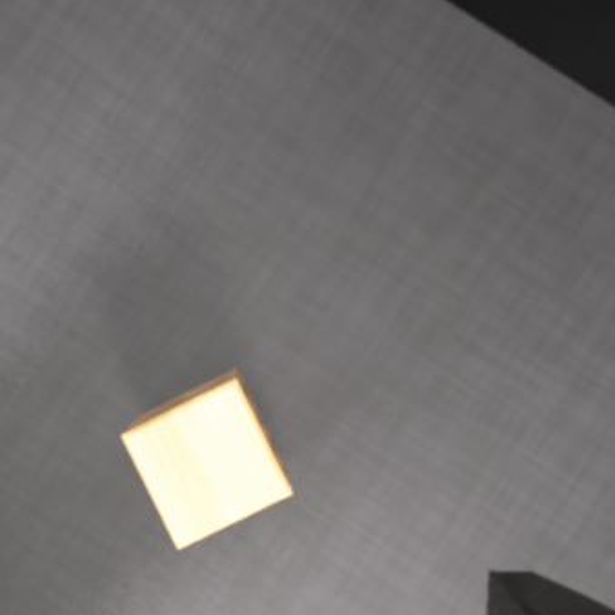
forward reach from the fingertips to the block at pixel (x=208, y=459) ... 110 millimeters
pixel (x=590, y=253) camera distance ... 256 millimeters
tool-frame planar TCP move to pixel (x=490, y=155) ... right by 112 millimeters; up by 103 millimeters
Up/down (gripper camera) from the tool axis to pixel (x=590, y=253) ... up
